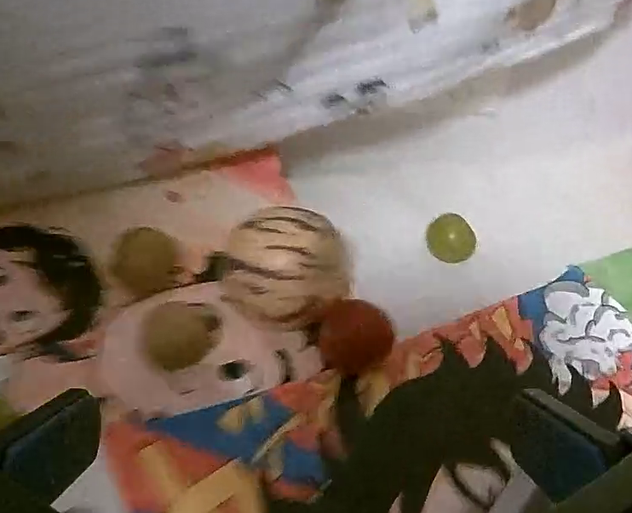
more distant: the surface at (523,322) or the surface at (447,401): The surface at (523,322).
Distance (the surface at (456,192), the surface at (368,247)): 8.0 cm.
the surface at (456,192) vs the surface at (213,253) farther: The surface at (456,192).
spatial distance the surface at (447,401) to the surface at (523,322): 6.8 cm.
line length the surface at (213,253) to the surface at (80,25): 12.4 cm.
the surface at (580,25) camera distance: 34.2 cm.
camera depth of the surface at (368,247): 32.2 cm.
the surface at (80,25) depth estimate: 22.1 cm.
